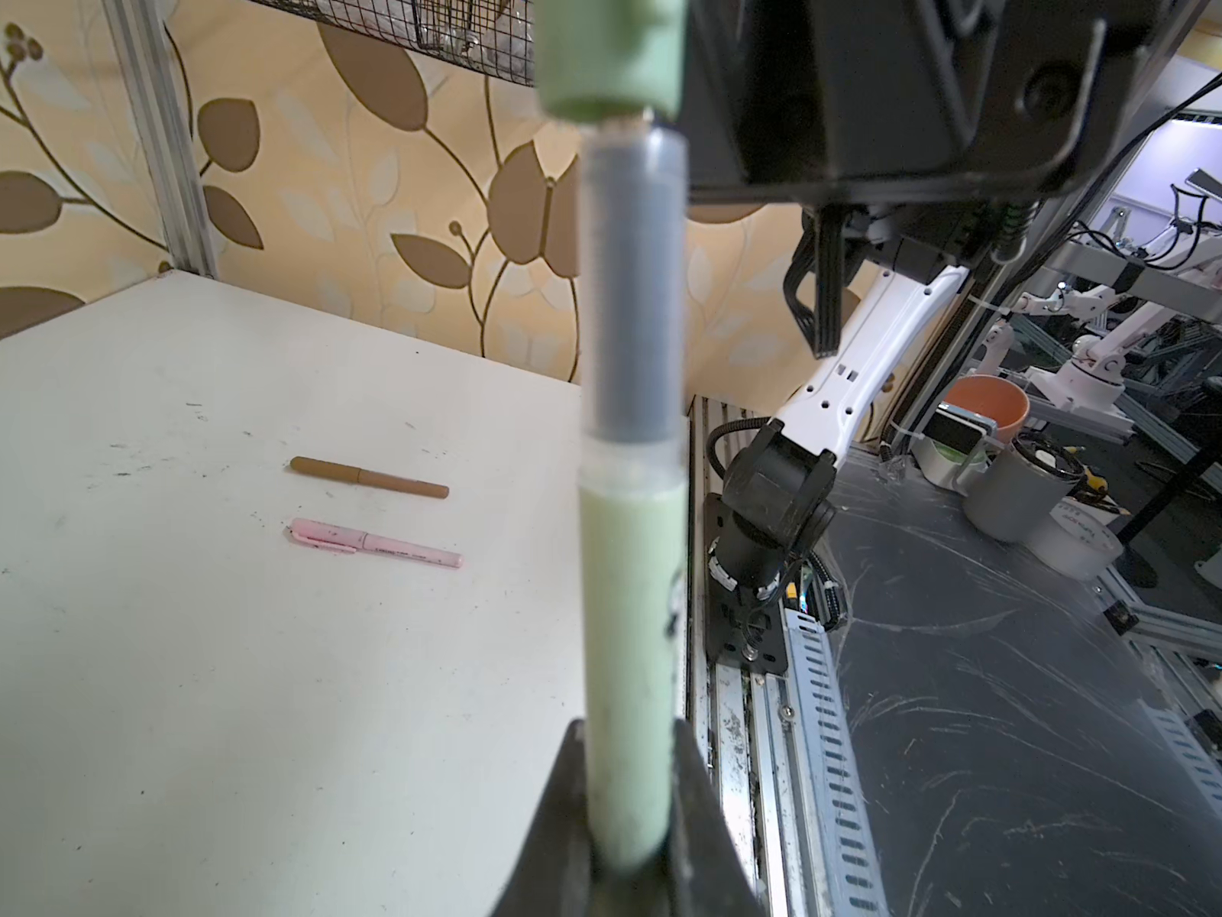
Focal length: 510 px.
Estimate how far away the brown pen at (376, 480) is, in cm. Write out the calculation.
Real size ≈ 14.3 cm
Edges: (288, 463), (448, 494)
Size in the image = √((448 − 288)² + (494 − 463)²) = 163 px
Distance from the camera = focal length × real size / size in the image = 510 × 14.3 / 163 = 44.7 cm
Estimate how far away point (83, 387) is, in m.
0.480
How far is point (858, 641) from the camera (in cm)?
47.7
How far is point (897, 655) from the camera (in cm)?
47.6
